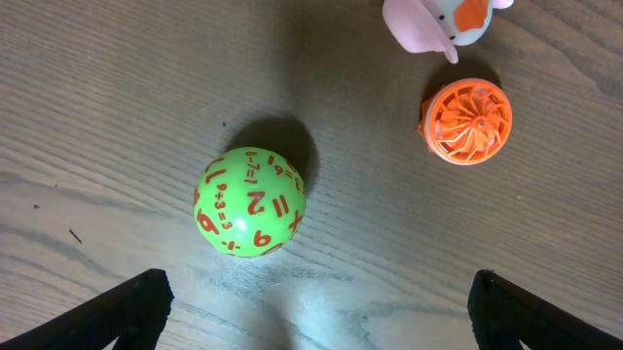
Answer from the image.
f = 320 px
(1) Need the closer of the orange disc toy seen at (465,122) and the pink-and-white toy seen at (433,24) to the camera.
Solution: The pink-and-white toy.
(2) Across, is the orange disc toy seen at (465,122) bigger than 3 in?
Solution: No
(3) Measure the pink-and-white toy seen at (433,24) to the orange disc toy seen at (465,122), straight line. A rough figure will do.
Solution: ~6 cm
